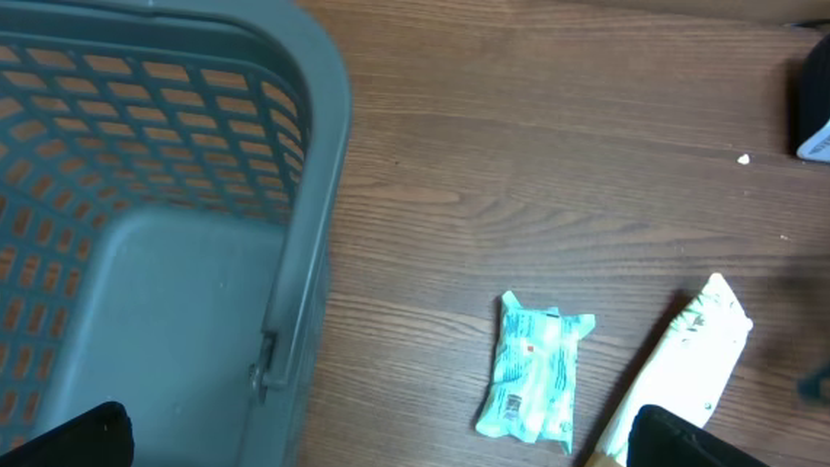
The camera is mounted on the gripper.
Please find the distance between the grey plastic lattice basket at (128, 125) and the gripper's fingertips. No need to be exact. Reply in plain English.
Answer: The straight-line distance between the gripper tips and the grey plastic lattice basket is 12 inches.
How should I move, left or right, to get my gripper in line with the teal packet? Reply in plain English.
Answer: In the photo, the teal packet is found to the right of the gripper.
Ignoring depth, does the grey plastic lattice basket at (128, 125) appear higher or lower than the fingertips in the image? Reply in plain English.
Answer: In the image, the grey plastic lattice basket at (128, 125) appears higher than the fingertips.
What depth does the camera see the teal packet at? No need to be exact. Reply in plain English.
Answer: From where the picture was taken, the teal packet is about 16 inches away.
